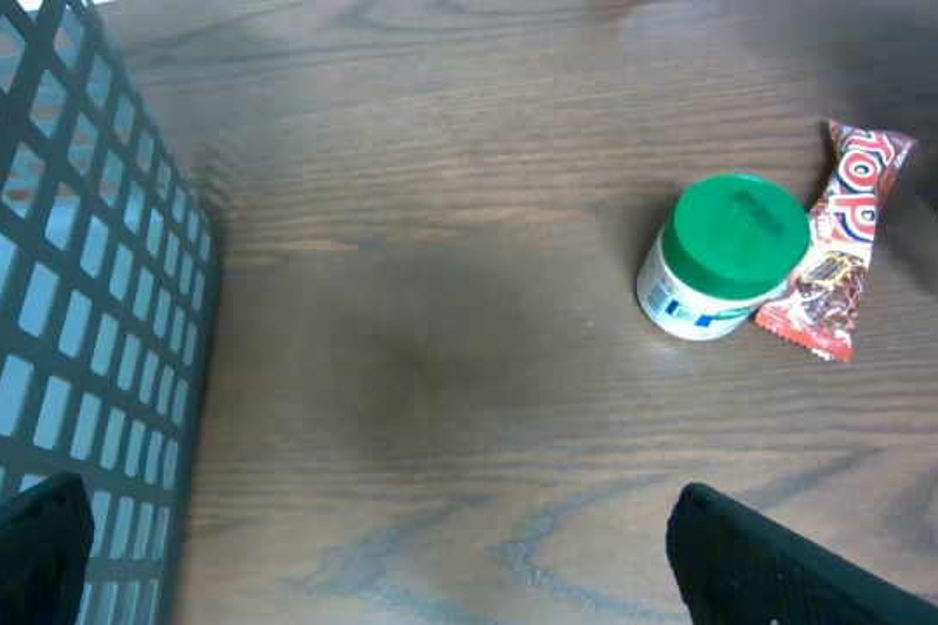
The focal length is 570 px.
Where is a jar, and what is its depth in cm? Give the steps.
Pixel: (728, 251)
Opposite edges: (673, 333), (770, 183)
Apparent size = sqrt((770 - 673)^2 + (333 - 183)^2) = 179 px
Physical size ≈ 9.8 cm
Depth = focal length * physical size / apparent size = 570 * 9.8 / 179 = 31.2 cm
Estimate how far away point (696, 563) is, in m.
0.09
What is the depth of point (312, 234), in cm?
42.6
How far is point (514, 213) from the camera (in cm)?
41.0
